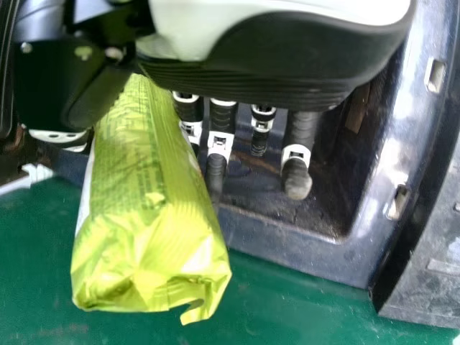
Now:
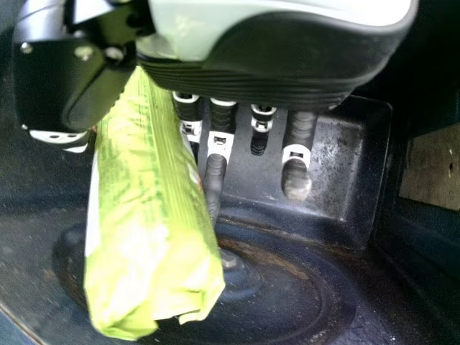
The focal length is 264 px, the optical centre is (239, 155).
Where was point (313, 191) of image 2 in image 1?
hidden
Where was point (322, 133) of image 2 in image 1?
hidden
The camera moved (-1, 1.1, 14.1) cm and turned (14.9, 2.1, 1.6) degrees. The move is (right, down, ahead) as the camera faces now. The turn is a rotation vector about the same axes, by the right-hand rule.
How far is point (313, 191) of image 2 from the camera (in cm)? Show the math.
In image 1: hidden, so can't triangulate
Depth by eye ≈ 31.8 cm
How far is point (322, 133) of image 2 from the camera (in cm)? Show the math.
In image 1: hidden, so can't triangulate
Depth by eye ≈ 32.2 cm
